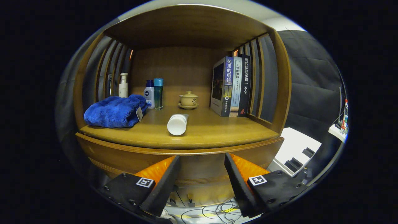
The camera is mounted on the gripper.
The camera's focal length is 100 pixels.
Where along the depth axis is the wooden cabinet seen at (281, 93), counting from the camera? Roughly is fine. 20 cm
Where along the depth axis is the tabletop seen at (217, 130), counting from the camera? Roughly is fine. 23 cm
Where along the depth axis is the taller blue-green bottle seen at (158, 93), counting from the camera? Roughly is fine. 38 cm
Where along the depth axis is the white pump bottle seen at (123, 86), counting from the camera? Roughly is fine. 32 cm
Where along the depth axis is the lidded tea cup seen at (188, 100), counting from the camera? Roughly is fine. 41 cm
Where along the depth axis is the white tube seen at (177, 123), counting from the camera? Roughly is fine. 19 cm
